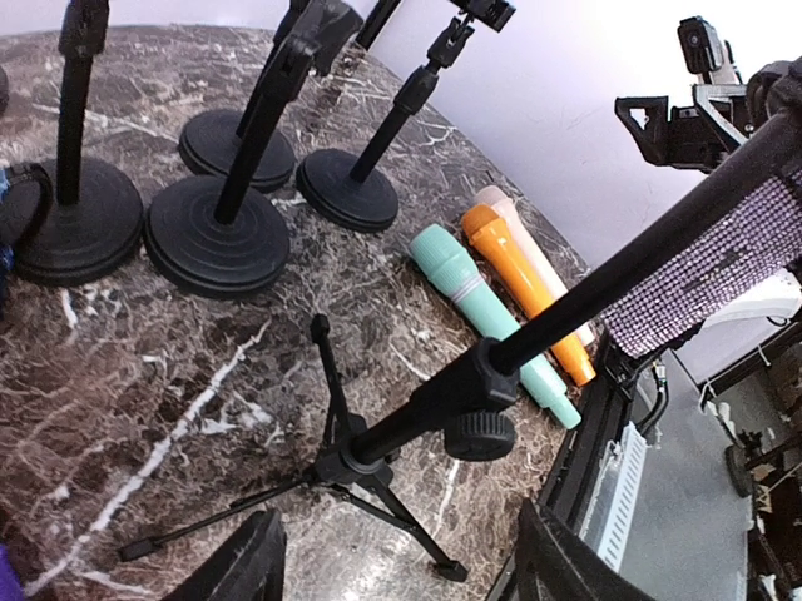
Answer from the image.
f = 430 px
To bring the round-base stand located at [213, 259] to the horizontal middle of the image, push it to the right.
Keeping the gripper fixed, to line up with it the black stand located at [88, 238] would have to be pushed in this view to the right.
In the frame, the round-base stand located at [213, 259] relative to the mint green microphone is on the left.
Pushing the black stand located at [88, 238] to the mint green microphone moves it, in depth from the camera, farther
